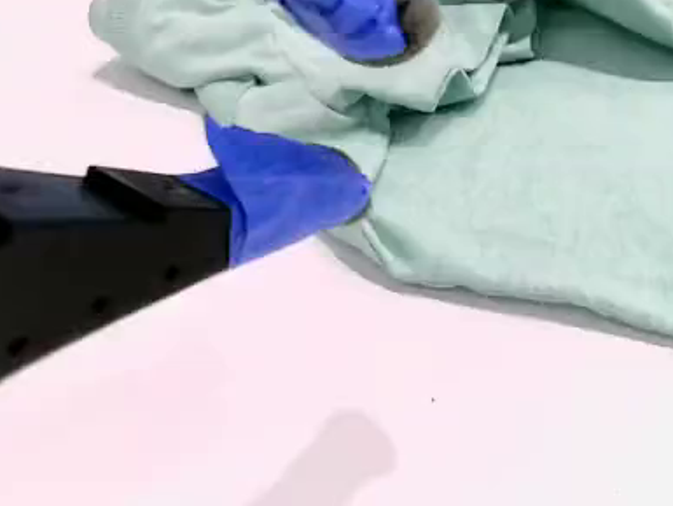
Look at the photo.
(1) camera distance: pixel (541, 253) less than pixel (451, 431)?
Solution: Nope
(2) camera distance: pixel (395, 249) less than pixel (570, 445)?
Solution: Nope
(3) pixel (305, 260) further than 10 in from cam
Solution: Nope
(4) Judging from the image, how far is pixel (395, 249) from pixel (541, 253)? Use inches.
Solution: 1.4 in
